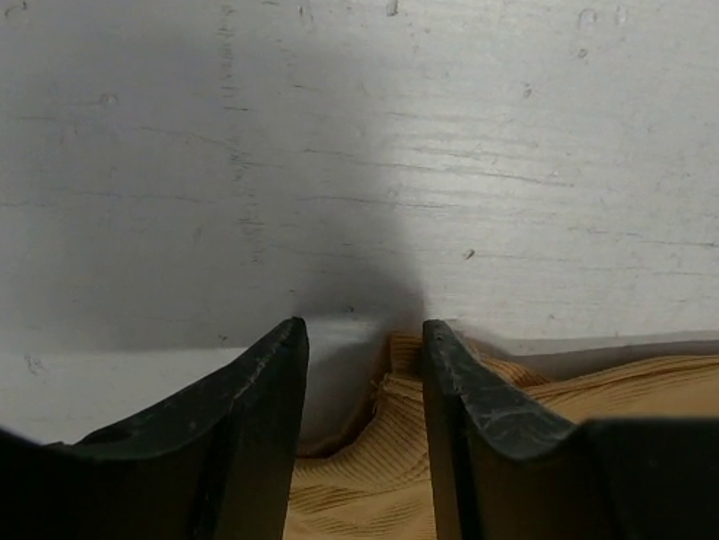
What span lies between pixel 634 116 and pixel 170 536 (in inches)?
5.04

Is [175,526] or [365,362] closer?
[175,526]

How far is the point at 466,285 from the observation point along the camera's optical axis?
15.2cm

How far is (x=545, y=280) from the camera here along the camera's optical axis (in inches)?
6.11

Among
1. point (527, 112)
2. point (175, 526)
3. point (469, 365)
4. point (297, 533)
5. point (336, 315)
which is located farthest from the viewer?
point (297, 533)

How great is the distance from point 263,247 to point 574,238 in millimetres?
81

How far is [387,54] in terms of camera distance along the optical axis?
116 mm

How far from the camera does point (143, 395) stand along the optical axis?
156 millimetres

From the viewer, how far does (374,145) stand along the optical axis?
0.13 meters

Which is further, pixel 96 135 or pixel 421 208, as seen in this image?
pixel 421 208

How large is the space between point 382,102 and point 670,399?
14.3 centimetres

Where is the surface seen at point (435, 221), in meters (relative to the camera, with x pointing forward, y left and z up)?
(0.139, -0.019, 0.012)

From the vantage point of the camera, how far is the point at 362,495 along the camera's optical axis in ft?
0.60

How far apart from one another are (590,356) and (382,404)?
67 millimetres

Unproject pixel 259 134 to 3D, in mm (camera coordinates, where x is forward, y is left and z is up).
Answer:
(121, 21, 29)

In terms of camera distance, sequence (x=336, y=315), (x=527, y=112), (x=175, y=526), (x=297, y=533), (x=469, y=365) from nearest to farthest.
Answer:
(x=175, y=526)
(x=469, y=365)
(x=527, y=112)
(x=336, y=315)
(x=297, y=533)

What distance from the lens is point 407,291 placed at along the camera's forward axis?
15.0cm

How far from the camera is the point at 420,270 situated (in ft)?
0.48

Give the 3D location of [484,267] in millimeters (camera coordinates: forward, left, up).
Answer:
(149, -33, 1)

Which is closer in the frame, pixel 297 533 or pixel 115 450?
pixel 115 450

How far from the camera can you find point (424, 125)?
0.12 m

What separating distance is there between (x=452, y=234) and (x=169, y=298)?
71mm

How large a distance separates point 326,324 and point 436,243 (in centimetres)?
3.6
